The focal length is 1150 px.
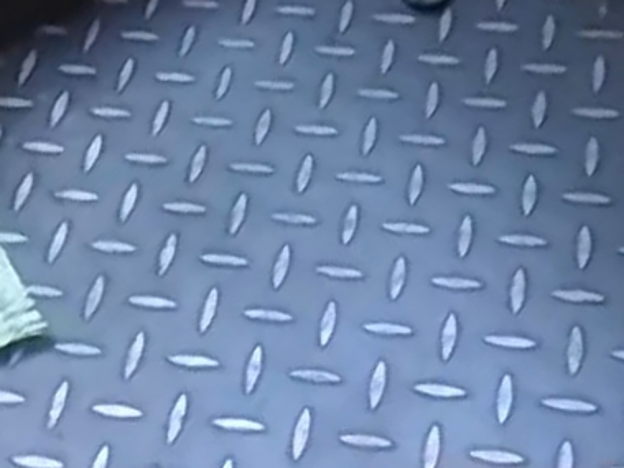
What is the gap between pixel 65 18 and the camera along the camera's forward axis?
0.733 metres

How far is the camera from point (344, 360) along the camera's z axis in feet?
1.933

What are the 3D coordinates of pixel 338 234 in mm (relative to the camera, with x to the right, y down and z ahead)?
(14, 0, 628)

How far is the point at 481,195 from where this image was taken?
2.096ft

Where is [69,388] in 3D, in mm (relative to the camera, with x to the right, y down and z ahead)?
(-123, 78, 587)

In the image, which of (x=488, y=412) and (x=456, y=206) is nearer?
(x=488, y=412)

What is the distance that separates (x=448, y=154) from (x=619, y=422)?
182 millimetres

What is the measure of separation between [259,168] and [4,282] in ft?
0.507

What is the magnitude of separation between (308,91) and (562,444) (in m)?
0.259

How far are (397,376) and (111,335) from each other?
5.95 inches

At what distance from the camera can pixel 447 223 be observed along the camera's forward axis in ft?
2.071

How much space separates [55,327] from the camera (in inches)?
23.89

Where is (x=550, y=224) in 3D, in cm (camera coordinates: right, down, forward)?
(13.0, -0.5, 62.6)

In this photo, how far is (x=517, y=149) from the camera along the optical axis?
0.658 metres

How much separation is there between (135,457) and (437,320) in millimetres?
167

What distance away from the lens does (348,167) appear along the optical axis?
65.7 centimetres

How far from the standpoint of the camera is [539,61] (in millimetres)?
688

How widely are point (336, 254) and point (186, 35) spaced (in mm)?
190

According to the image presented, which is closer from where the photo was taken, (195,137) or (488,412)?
(488,412)

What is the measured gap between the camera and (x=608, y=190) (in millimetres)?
637
